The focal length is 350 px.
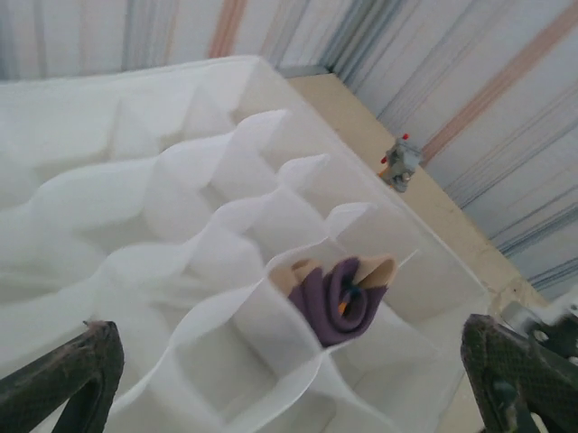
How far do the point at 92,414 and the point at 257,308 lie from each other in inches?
7.33

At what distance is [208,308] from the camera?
22.7 cm

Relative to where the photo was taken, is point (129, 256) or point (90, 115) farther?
point (90, 115)

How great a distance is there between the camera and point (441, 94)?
1.999ft

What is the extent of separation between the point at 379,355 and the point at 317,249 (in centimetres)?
11.6

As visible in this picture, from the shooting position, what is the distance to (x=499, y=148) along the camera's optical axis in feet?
1.889

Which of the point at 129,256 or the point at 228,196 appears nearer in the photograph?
the point at 129,256

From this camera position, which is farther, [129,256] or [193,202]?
[193,202]

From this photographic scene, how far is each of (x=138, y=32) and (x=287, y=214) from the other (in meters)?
0.279

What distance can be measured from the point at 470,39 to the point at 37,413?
674 mm

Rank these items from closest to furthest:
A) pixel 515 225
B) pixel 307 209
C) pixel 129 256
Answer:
1. pixel 129 256
2. pixel 307 209
3. pixel 515 225

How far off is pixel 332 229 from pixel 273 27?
0.358 metres

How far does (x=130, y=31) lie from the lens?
384mm

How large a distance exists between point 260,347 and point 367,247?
0.145 metres

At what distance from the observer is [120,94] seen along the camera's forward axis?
10.88 inches

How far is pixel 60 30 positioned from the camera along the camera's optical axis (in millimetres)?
338

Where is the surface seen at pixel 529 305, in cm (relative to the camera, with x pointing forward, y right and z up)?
(52.1, 36.5, -13.6)

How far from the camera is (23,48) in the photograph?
12.92 inches

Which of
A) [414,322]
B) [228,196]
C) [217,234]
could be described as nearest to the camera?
[217,234]

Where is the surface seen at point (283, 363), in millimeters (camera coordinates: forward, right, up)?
(276, -2, -117)

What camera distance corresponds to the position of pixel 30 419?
0.060 m

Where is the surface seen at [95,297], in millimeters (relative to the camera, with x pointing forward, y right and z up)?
(191, -104, -45)

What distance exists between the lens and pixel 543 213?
565 mm
